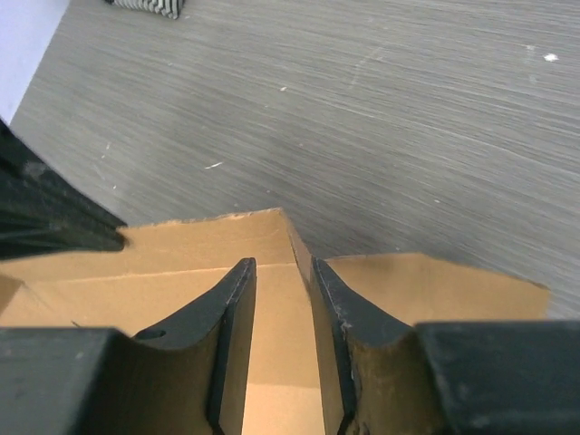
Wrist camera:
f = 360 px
distance from camera to the surface at x=267, y=61?
(A) 43 centimetres
(B) 179 centimetres
(C) 69 centimetres
(D) 111 centimetres
A
Now determine: the surface at x=557, y=211 or the surface at x=430, y=111, which is farther from the camera?
(A) the surface at x=430, y=111
(B) the surface at x=557, y=211
A
What distance is the surface at x=485, y=166 from the camera at?
(A) 32 centimetres
(B) 16 centimetres
A
